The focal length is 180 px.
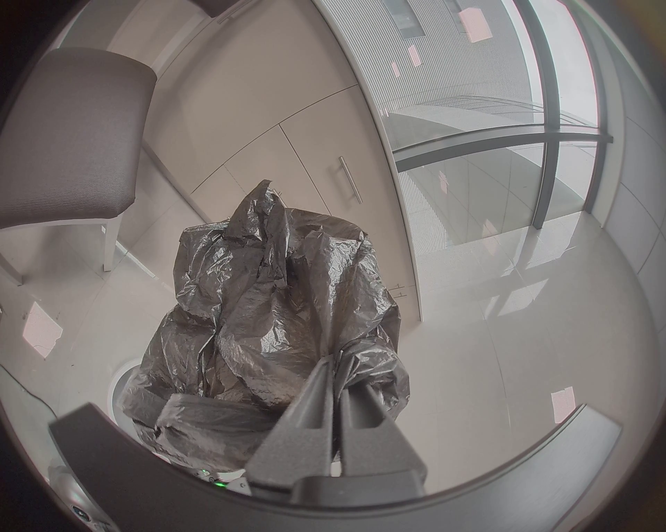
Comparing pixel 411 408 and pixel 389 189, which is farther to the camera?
pixel 411 408

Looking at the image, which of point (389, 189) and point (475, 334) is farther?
point (475, 334)

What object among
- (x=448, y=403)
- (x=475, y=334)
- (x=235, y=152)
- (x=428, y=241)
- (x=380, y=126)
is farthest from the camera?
(x=428, y=241)

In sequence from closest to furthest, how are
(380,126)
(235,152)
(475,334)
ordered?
(380,126)
(235,152)
(475,334)

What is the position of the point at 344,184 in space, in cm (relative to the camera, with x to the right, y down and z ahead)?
(3.5, -24.1, 49.8)

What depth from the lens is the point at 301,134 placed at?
398 millimetres

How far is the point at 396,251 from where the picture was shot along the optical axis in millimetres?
674

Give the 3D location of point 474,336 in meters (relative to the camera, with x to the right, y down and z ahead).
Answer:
(0.848, 0.419, 0.856)

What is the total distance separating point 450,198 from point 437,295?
658 millimetres

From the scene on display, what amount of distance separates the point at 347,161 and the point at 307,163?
0.361 ft

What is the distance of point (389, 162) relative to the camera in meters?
0.429

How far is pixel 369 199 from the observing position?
526 millimetres

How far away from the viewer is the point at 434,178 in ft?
2.908

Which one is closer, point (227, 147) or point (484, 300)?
point (227, 147)

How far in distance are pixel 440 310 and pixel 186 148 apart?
1.520 meters

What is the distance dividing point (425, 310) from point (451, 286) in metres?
0.269

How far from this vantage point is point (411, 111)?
2.130 ft

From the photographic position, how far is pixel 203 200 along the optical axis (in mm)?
555

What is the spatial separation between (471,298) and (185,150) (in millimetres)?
1641

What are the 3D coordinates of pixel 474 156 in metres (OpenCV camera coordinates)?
(0.790, -0.620, 0.740)

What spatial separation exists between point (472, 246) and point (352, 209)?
1.275 meters

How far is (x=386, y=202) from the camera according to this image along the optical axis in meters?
0.526

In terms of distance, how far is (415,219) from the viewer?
1.114 metres
